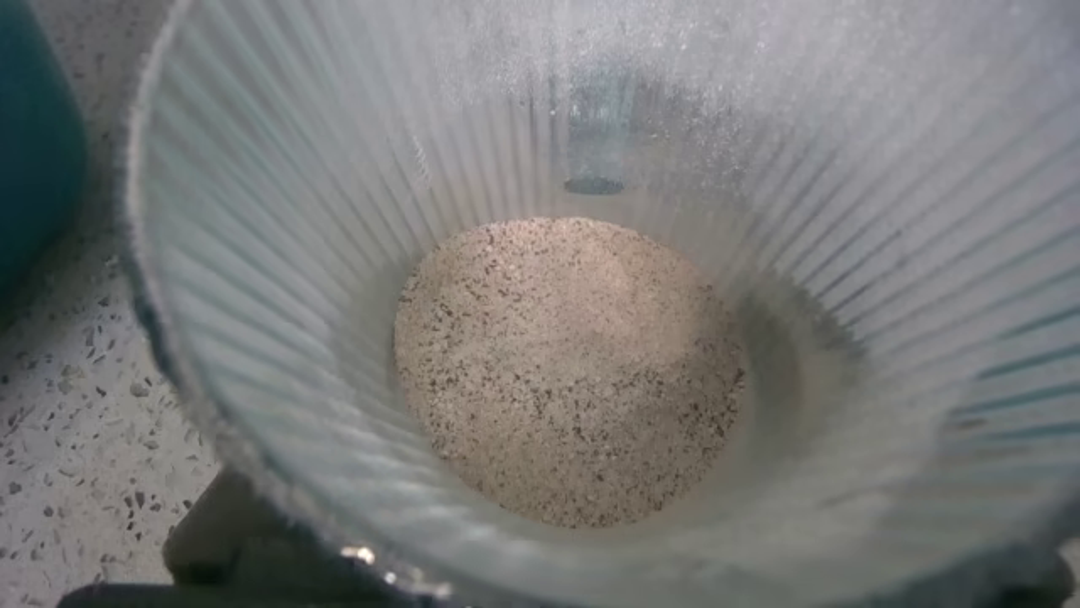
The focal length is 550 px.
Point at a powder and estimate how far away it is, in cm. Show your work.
Pixel: (567, 352)
Endpoints: (399, 372), (743, 372)
Apparent span = 743 - 399 = 344 px
Physical span ~ 8.4 cm
Distance from the camera = focal length * physical span / apparent span = 550 * 8.4 / 344 = 13.4 cm
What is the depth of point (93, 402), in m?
0.138
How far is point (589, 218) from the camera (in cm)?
15.0
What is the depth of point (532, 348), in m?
0.136
